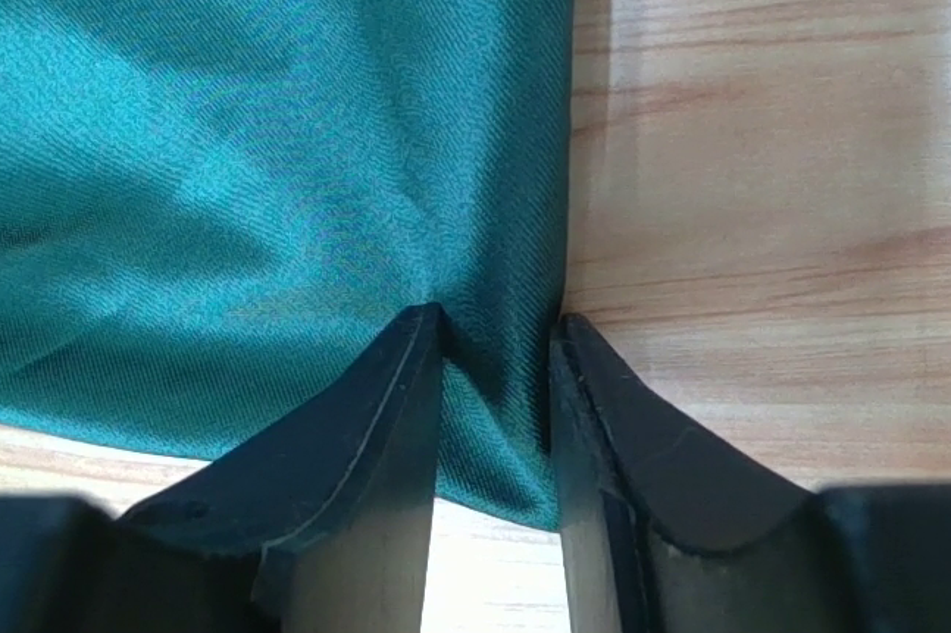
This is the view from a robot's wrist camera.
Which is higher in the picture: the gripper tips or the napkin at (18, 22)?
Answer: The napkin at (18, 22).
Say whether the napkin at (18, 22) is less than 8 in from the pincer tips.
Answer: Yes.
